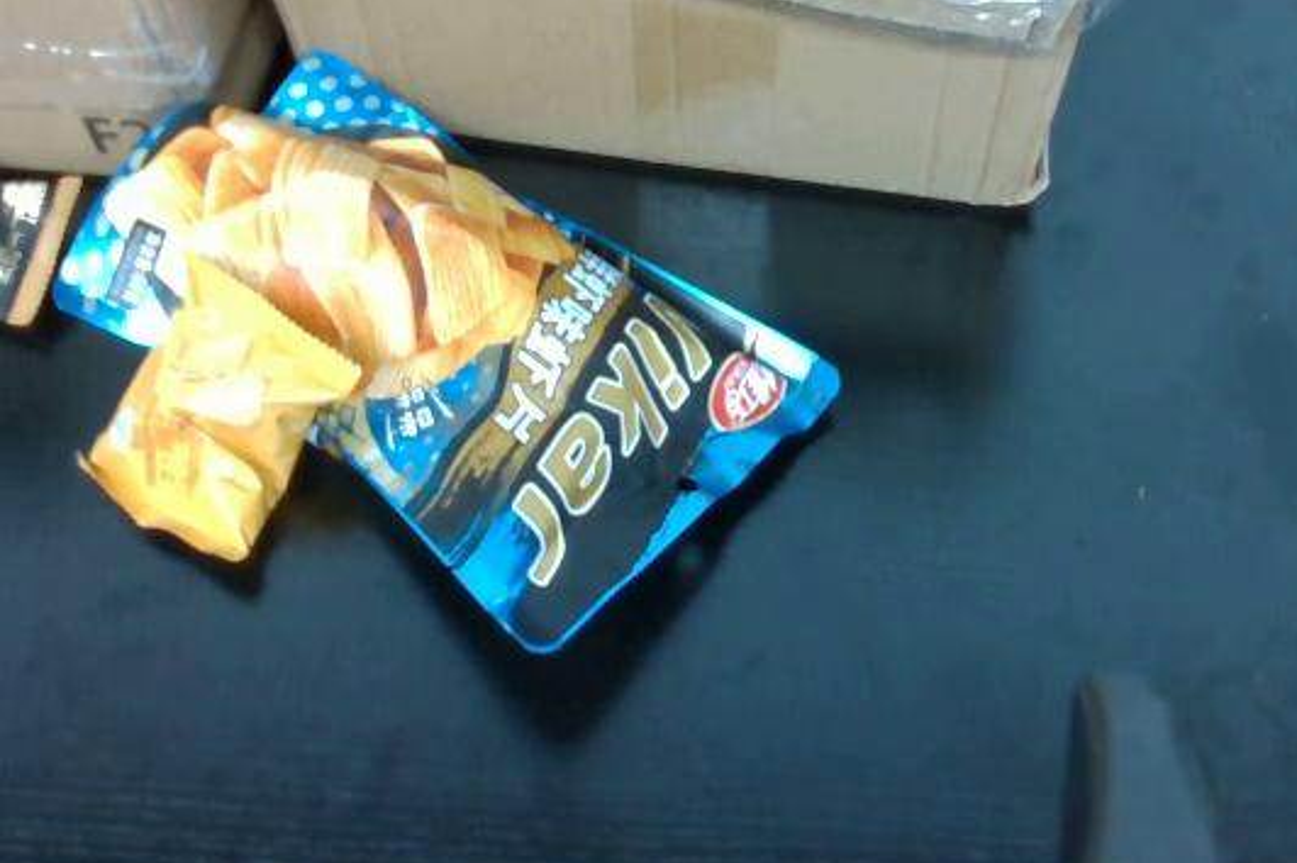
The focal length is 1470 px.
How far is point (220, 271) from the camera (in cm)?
47.5
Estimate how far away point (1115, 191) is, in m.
0.57
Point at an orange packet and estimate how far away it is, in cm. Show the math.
Position in the image: (198, 452)
Edges: (144, 525), (278, 312)
Apparent size = √((278 − 144)² + (525 − 312)²) = 252 px
True size ≈ 8.1 cm
Distance = focal length × true size ÷ apparent size = 1470 × 8.1 ÷ 252 = 47.2 cm
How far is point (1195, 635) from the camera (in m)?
0.47
